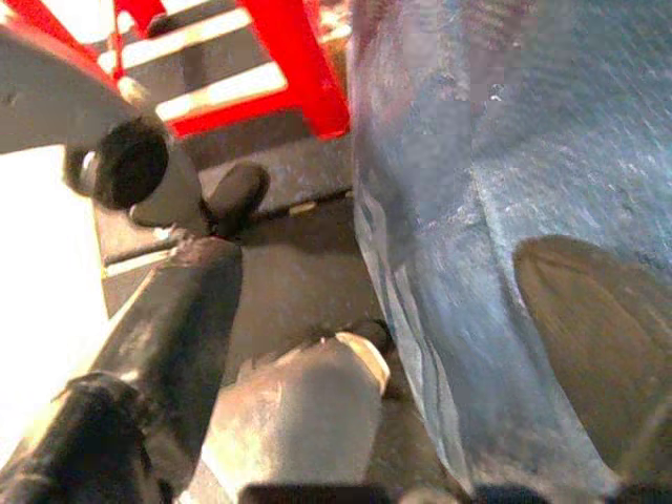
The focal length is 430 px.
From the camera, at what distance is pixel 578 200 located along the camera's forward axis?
0.391ft

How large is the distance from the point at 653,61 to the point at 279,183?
2.015ft

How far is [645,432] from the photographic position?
0.07m

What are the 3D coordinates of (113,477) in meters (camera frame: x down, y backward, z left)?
(0.034, -0.063, 0.033)

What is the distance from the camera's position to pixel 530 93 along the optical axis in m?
0.14

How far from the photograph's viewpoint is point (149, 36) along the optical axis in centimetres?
76.6

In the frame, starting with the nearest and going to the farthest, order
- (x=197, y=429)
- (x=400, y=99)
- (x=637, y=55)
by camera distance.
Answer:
(x=197, y=429)
(x=637, y=55)
(x=400, y=99)

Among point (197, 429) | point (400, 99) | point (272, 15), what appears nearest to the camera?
point (197, 429)

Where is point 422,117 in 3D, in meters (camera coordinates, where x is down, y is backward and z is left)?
(-0.066, -0.213, -0.044)

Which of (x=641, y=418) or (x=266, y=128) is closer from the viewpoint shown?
(x=641, y=418)

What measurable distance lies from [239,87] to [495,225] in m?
0.66

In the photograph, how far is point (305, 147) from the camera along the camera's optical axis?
0.68 meters

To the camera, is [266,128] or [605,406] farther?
[266,128]

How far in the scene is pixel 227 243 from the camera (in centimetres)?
8.6

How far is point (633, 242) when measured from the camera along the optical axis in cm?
11.1

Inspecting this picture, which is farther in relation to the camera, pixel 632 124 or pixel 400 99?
pixel 400 99

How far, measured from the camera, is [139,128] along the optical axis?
13.41 inches

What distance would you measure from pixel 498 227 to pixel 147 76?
2.601 ft

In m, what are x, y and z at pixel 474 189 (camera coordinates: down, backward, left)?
(-0.020, -0.149, -0.048)

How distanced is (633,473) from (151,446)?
2.87 inches

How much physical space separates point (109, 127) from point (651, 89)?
1.088ft

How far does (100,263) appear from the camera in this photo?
0.74m

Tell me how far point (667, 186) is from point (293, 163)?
24.12 inches
